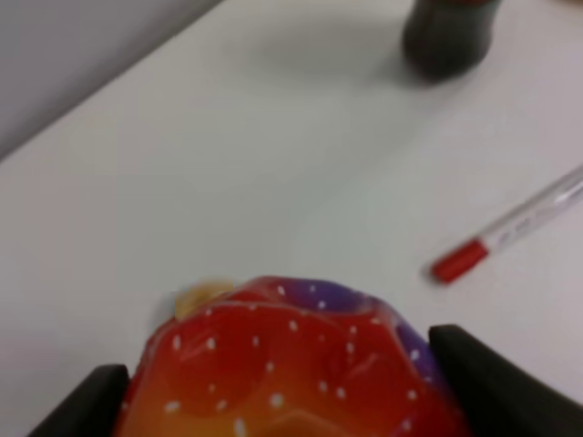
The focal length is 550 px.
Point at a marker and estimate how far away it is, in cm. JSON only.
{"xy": [510, 228], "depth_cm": 37.2}
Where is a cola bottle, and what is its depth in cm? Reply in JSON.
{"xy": [451, 37], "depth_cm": 37.3}
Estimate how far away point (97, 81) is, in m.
0.445
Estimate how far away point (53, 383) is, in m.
0.392
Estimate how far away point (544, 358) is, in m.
0.350
